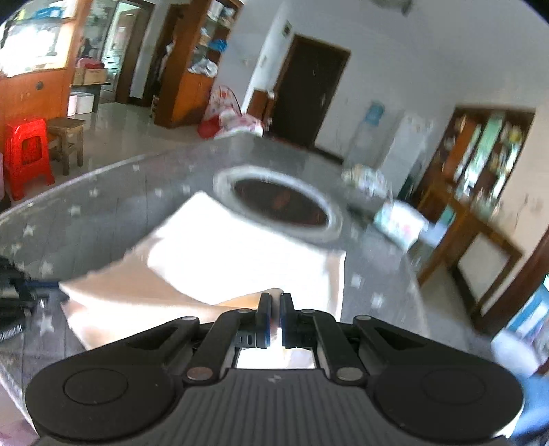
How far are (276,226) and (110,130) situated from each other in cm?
312.6

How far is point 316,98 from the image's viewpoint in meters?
4.012

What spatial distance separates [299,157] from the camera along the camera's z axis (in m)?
0.978

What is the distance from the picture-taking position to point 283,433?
3.7 centimetres

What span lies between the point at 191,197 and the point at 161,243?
171 mm

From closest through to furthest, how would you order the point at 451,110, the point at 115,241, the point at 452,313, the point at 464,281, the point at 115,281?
the point at 115,281 < the point at 115,241 < the point at 452,313 < the point at 464,281 < the point at 451,110

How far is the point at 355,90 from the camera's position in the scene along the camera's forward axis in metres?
3.633

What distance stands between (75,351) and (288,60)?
4.871 m

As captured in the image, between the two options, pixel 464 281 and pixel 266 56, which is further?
pixel 266 56

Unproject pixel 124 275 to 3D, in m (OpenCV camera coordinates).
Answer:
(-0.167, 0.043, 0.248)

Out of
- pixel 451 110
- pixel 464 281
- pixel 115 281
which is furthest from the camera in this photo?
pixel 451 110

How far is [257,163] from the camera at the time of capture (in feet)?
2.486

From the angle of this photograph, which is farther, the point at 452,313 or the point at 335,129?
the point at 335,129

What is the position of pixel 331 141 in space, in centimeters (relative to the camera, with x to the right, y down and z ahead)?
(102.2, -167.9, 419.0)

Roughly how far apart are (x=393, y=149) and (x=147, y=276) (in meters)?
4.070

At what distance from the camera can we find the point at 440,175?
3366 mm

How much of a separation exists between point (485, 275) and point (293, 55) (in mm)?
4403

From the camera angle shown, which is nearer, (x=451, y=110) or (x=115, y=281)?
(x=115, y=281)

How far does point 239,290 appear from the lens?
310mm

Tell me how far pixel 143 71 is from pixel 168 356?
5.101m

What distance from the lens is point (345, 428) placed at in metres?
0.037

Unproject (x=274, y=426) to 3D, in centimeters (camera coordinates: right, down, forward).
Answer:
(0.0, 3.6, 3.9)

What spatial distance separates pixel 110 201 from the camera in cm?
36.5
